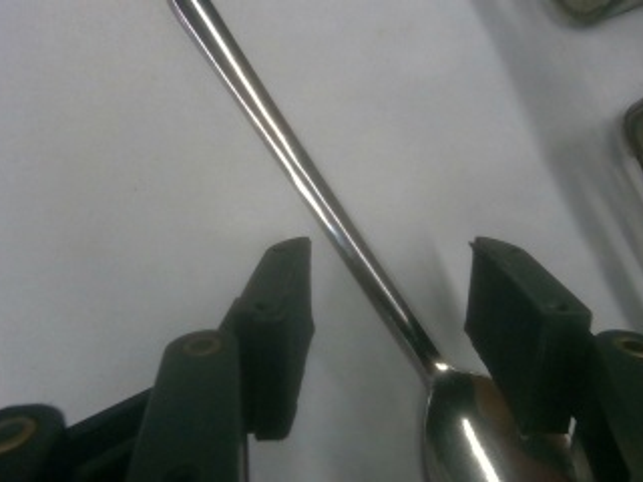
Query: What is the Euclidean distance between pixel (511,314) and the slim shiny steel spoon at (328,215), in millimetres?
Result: Best guess: 60 mm.
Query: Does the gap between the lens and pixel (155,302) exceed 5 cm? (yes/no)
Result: Yes.
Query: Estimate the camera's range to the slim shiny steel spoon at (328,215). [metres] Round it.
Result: About 0.12 m.
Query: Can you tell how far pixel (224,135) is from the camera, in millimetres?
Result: Estimated at 125 mm.
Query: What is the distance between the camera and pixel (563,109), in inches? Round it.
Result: Somewhere near 5 in.
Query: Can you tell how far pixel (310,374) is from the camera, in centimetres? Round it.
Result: I'd estimate 11 cm.
